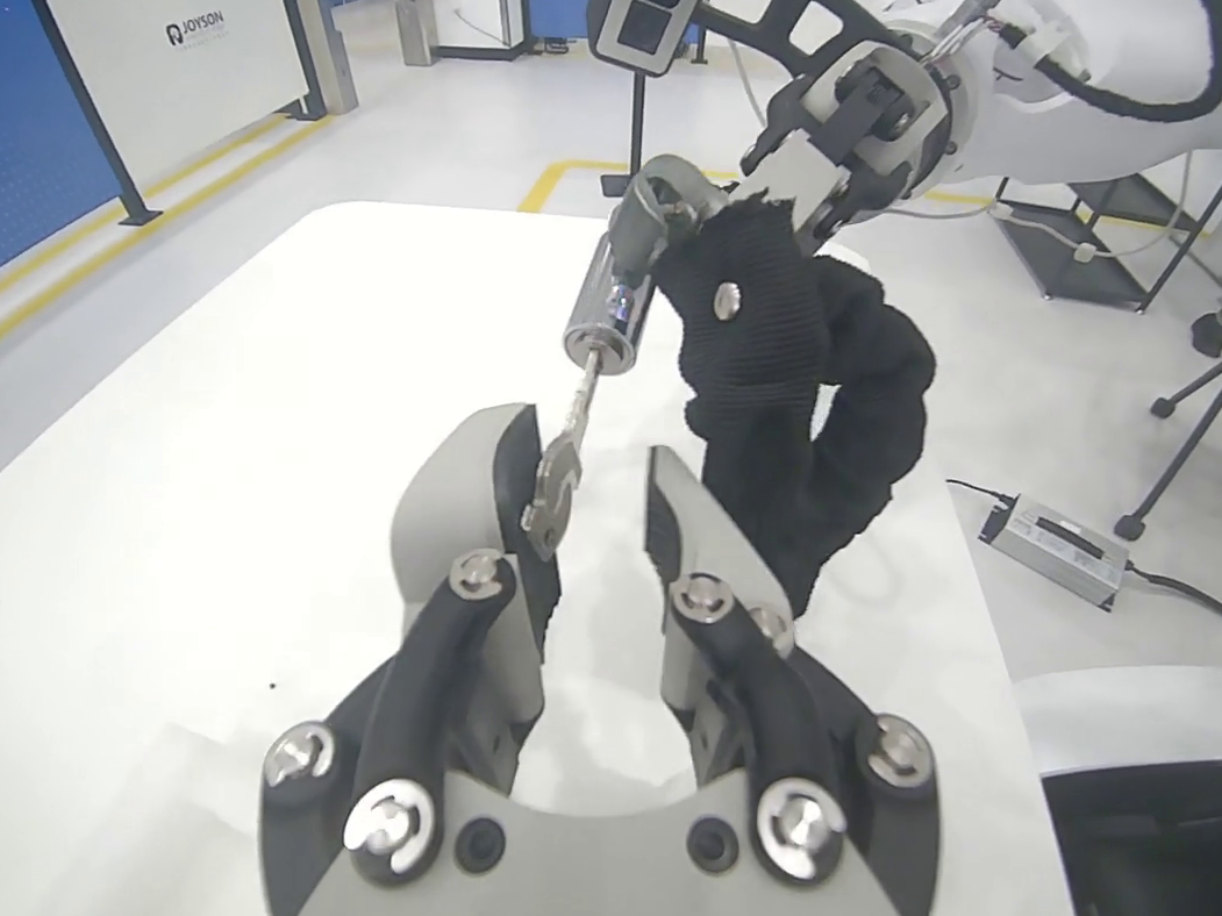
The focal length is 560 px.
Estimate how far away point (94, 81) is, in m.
2.057
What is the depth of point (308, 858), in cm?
6.2
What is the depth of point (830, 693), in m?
0.081
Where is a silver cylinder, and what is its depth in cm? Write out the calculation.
Pixel: (611, 310)
Edges: (579, 295), (644, 320)
Span in pixels = √((644 − 579)² + (320 − 295)²) = 70 px
Actual span ≈ 1.6 cm
Distance = focal length × actual span ÷ span in pixels = 560 × 1.6 ÷ 70 = 12.8 cm
